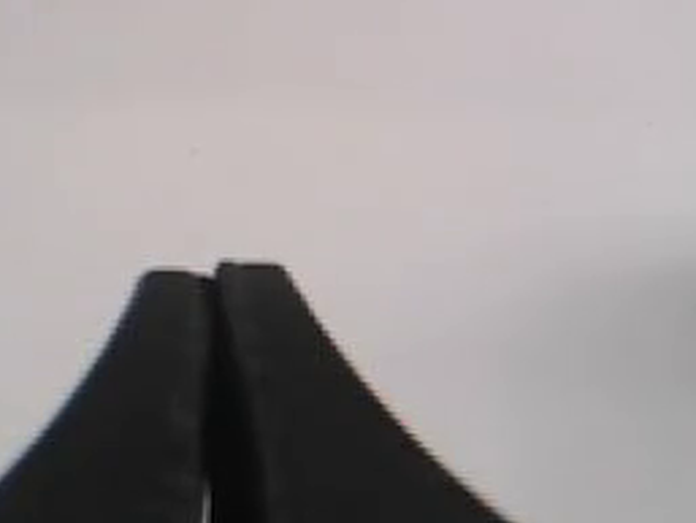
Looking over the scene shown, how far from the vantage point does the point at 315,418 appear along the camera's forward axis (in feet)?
0.299

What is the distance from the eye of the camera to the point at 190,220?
0.469 metres

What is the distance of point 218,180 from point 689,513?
0.656ft

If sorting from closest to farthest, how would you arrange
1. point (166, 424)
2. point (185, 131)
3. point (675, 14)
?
point (166, 424) < point (185, 131) < point (675, 14)

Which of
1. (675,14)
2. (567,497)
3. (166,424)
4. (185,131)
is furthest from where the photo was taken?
(675,14)

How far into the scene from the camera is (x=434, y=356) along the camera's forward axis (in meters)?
0.415

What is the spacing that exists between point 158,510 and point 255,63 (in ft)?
1.612

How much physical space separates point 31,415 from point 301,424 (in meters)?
0.324

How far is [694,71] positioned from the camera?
555mm

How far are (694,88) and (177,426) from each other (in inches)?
19.15

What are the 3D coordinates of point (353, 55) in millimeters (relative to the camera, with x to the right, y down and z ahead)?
(3, -87, 566)

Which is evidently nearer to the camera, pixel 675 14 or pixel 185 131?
pixel 185 131

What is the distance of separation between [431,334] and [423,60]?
17.5 centimetres

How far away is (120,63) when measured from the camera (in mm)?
558

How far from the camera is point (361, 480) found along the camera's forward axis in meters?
0.083

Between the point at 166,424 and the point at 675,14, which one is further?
the point at 675,14

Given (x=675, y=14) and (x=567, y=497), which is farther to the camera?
(x=675, y=14)

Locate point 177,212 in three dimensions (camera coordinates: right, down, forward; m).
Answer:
(-0.060, -0.017, 0.472)

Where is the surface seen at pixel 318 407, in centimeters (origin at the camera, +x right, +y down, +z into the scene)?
(-0.2, 1.0, 9.2)

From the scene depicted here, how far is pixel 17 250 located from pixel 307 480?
1.266ft

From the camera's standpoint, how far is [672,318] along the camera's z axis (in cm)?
43.3

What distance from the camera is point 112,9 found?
0.600 metres

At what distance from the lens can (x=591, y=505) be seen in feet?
1.222
